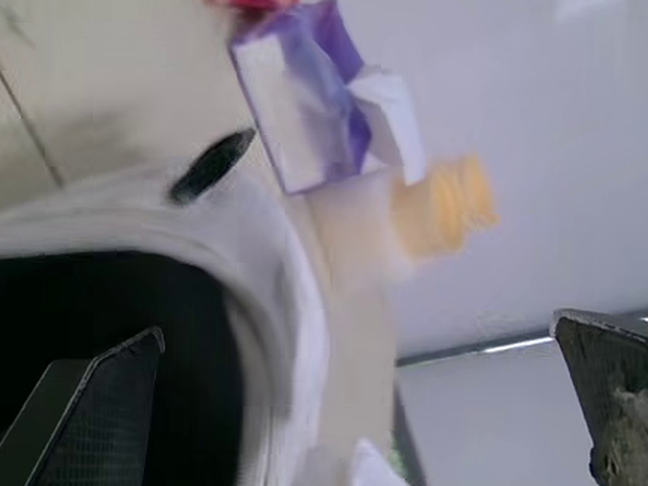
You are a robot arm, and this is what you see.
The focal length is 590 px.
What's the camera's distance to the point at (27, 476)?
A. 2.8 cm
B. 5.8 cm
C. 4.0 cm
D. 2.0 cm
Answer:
B
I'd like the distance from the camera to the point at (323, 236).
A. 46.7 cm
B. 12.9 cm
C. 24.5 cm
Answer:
A
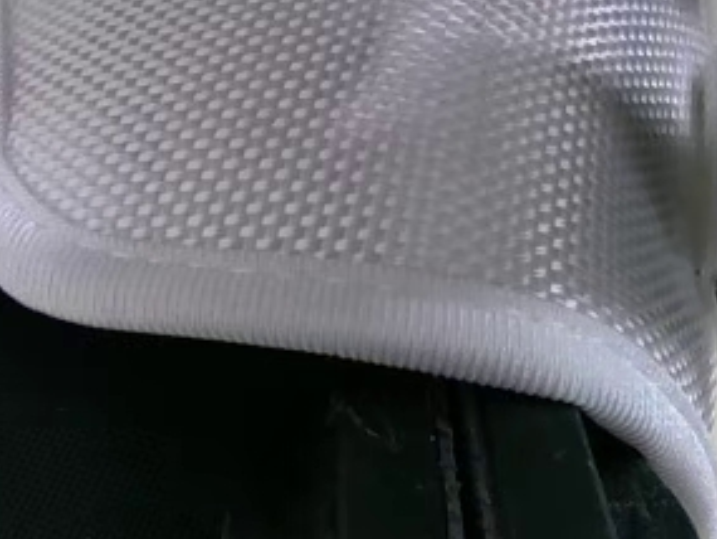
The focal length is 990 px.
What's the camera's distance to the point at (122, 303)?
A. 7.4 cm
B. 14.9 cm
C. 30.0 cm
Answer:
A
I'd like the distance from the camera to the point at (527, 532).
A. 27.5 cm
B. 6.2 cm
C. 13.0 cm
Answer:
B
